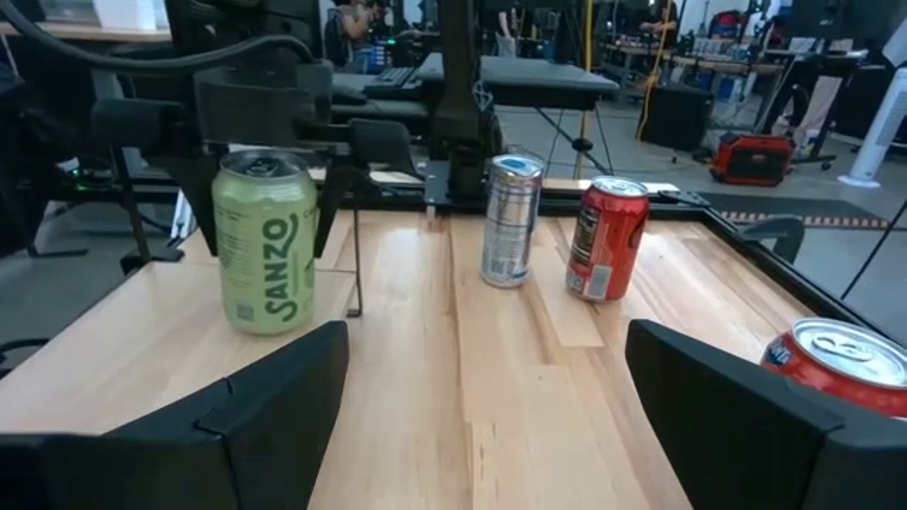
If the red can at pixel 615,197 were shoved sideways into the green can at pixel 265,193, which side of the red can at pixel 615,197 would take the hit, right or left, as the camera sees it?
Left.
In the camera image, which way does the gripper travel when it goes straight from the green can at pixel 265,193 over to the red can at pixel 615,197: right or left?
Right.
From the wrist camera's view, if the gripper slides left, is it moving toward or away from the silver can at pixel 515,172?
Away from.
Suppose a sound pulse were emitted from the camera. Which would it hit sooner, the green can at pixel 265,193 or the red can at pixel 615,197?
The green can.
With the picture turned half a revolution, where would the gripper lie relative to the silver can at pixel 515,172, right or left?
Right.
